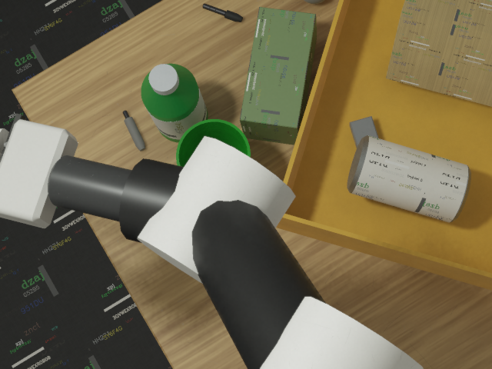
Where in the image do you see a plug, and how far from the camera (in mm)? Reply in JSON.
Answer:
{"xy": [224, 13], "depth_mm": 1290}

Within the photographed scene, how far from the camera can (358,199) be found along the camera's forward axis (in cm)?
123.3

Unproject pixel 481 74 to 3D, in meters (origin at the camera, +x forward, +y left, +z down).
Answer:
(1.187, -0.257, -0.119)

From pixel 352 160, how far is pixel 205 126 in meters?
0.181

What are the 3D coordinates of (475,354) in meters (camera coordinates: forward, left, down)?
(1.188, -0.250, 0.185)

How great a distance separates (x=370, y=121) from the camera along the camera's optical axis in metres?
1.235

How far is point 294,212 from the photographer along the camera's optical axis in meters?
1.235

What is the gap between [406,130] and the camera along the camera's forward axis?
124.7 centimetres

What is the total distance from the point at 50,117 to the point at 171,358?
0.320 m

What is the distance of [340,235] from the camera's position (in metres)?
1.160

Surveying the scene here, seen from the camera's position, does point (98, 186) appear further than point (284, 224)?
No

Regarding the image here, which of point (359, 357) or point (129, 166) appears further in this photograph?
point (129, 166)

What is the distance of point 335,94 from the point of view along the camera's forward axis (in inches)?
49.72

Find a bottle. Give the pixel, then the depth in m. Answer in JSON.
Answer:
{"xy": [173, 100], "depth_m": 1.152}

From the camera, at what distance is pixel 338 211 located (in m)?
1.232

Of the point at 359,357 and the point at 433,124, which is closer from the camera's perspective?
the point at 359,357

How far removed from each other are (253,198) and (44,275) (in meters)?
1.313

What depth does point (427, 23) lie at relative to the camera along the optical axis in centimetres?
115.6

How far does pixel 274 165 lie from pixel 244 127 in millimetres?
66
